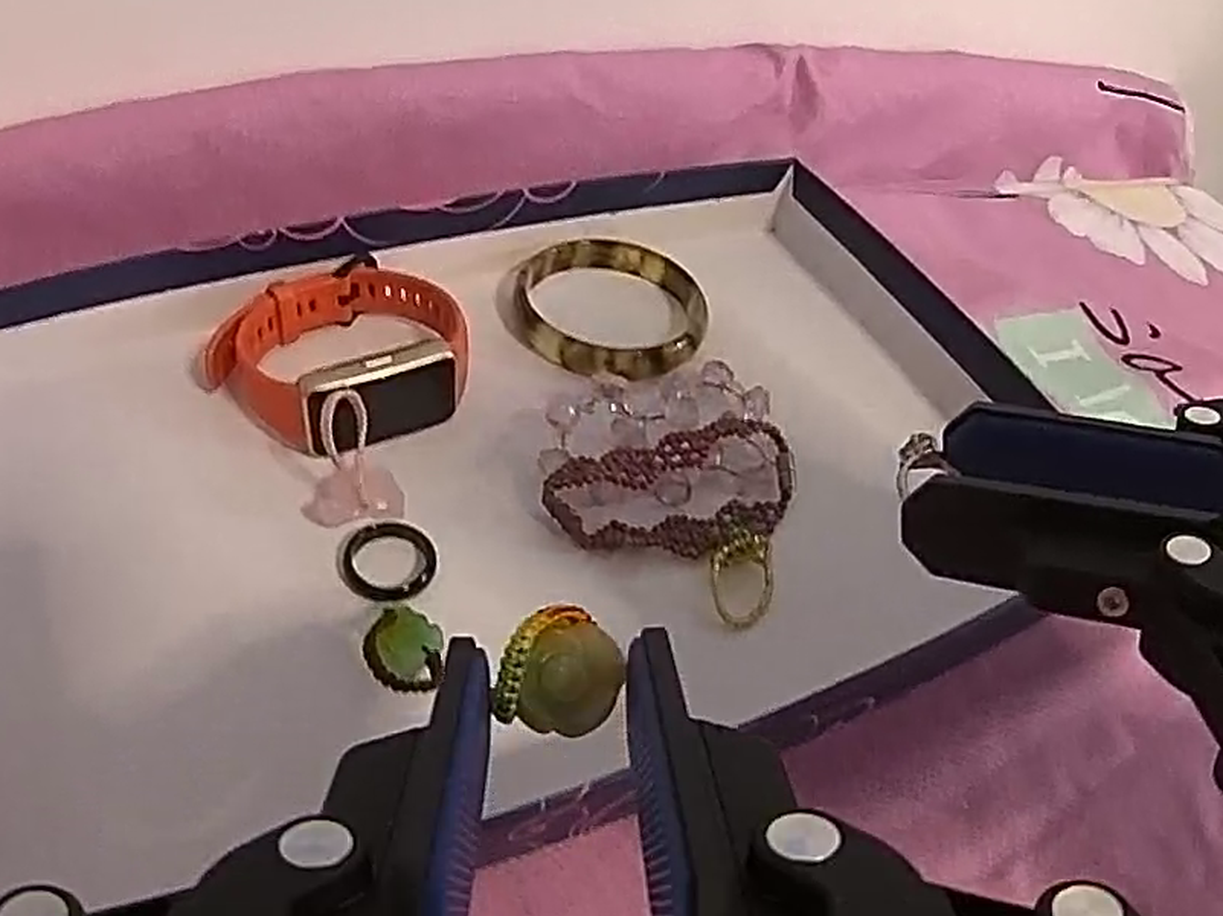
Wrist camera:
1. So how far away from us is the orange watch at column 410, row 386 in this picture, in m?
0.240 m
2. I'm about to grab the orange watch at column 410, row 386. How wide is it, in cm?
6.8 cm
